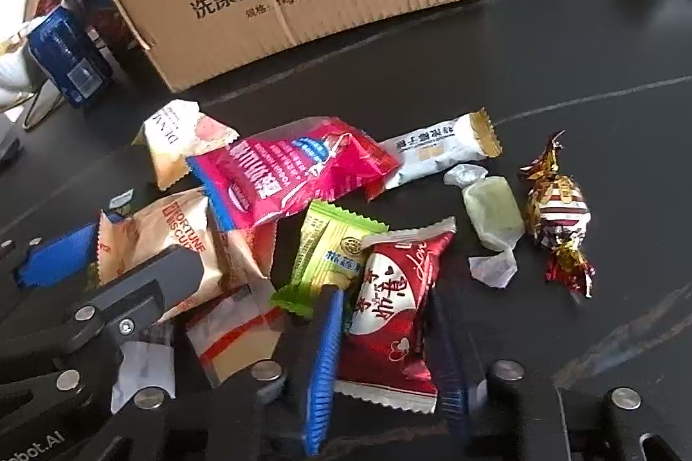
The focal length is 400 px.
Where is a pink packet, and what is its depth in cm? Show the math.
Position in the image: (297, 177)
Edges: (208, 196), (373, 140)
Span in the image = √((373 - 208)² + (196 - 140)²) = 174 px
Actual span ≈ 6.9 cm
Depth = focal length · actual span / span in the image = 400 · 6.9 / 174 = 15.9 cm
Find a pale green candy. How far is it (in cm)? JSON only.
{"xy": [493, 213], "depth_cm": 13.5}
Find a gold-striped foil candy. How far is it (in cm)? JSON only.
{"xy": [561, 213], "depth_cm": 11.9}
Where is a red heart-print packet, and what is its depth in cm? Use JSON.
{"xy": [397, 319], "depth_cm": 10.9}
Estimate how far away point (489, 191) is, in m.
0.139
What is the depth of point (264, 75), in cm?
24.6
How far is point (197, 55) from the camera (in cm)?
23.6
